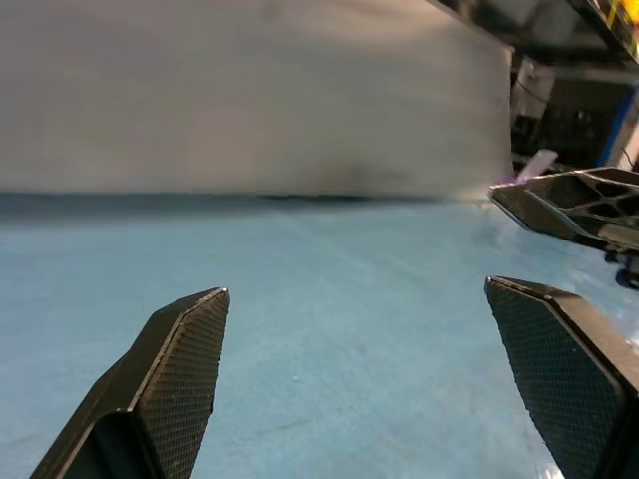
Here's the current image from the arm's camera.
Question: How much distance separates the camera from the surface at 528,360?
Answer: 8.6 centimeters, roughly.

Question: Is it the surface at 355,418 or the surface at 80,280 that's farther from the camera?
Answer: Farther: the surface at 80,280

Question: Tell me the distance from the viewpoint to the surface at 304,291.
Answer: Roughly 40.6 centimeters from the viewpoint.

